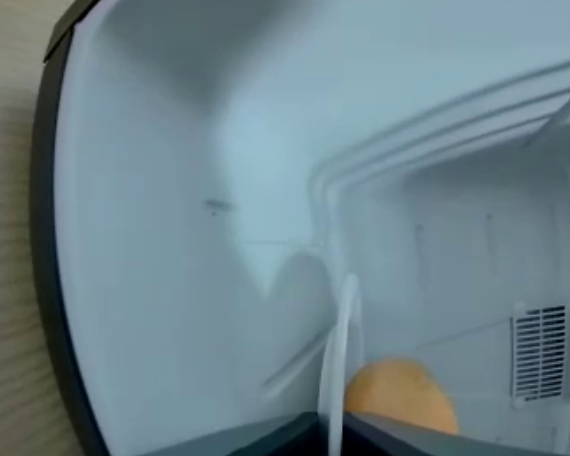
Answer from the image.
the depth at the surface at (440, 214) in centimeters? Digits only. 19.3
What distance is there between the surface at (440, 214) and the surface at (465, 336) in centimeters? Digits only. 10.3
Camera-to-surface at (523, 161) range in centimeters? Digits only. 16.7
